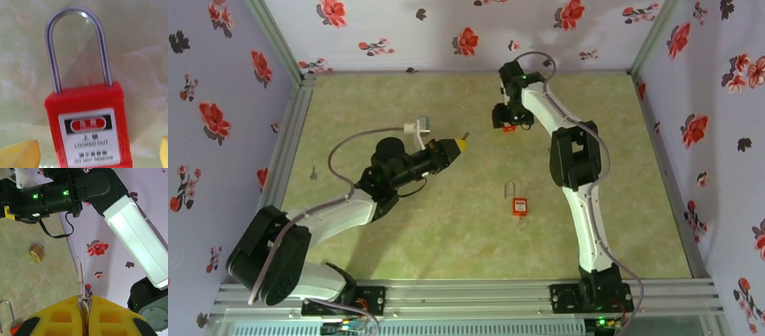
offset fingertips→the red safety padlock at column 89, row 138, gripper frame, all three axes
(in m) 0.005 m left, 0.008 m up and 0.003 m back.
